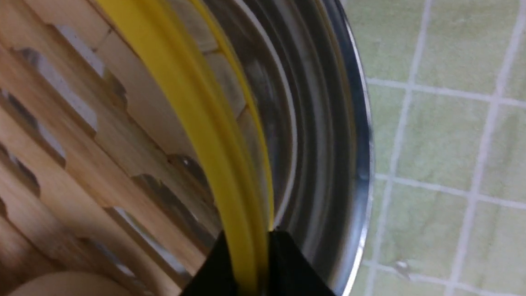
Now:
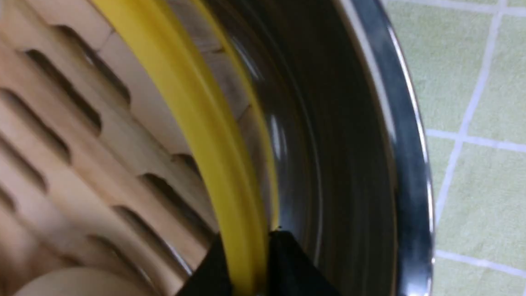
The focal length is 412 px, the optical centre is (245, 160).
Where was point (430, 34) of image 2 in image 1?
[380, 8]
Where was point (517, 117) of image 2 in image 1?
[452, 67]
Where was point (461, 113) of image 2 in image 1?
[408, 67]
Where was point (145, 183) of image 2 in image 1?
moved
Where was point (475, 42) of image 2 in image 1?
[415, 12]
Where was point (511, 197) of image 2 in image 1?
[452, 131]
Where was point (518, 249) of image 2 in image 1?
[461, 173]
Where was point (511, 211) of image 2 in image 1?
[453, 143]
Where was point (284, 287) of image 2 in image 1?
on the gripper
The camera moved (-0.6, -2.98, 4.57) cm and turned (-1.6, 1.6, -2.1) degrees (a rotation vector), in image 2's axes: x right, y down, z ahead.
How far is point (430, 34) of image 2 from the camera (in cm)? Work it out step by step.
Same point in image 1: (380, 8)
Lens distortion: small
Without the rotation = (380, 8) rotated by (1.6, -1.6, 2.1) degrees = (374, 1)
Disparity in x = 374 − 430 = -56 px
Pixels from centre = 374 − 245 = 129 px
Depth = (focal length × move right − pixels from centre × move ahead) ÷ disparity = (412 × (-0.6) − 129 × 4.57) ÷ (-56) = (-247.2 − 589.53) ÷ (-56) = -836.73 ÷ (-56) = 14.9 cm
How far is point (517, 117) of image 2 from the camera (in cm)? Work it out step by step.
Same point in image 1: (452, 67)
Lens distortion: small
Without the rotation = (452, 67) rotated by (1.6, -1.6, 2.1) degrees = (442, 64)
Disparity in x = 442 − 517 = -75 px
Pixels from centre = 442 − 245 = 197 px
Depth = (focal length × move right − pixels from centre × move ahead) ÷ disparity = (412 × (-0.6) − 197 × 4.57) ÷ (-75) = (-247.2 − 900.29) ÷ (-75) = -1147.49 ÷ (-75) = 15.3 cm
